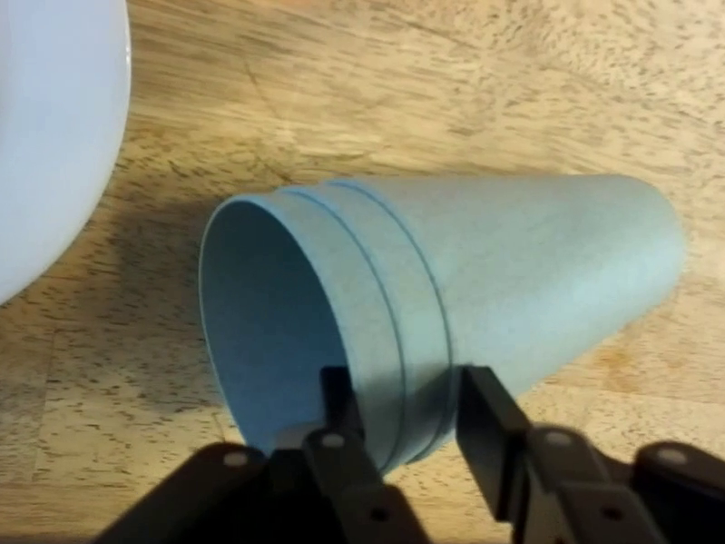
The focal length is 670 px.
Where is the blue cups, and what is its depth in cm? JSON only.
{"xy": [475, 273], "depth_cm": 17.1}
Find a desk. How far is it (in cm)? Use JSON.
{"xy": [121, 410], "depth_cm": 24.5}
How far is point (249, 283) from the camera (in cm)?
21.5
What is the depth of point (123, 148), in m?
0.213
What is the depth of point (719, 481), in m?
0.112
